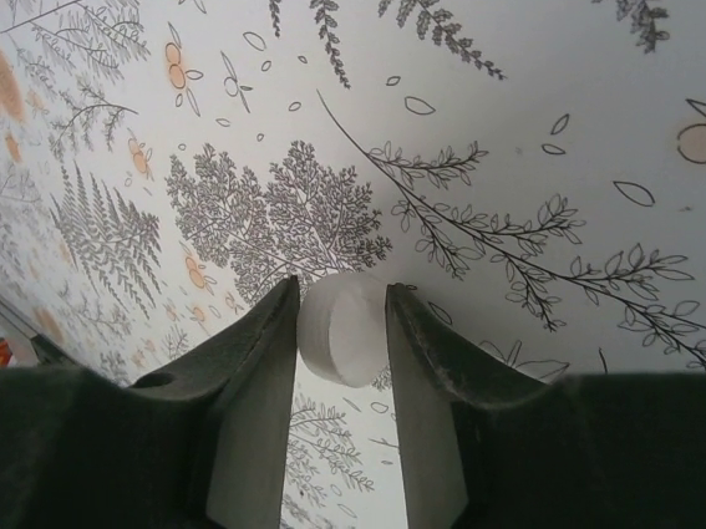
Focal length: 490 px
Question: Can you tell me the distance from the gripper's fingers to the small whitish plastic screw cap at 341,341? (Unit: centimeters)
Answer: 1.5 centimeters

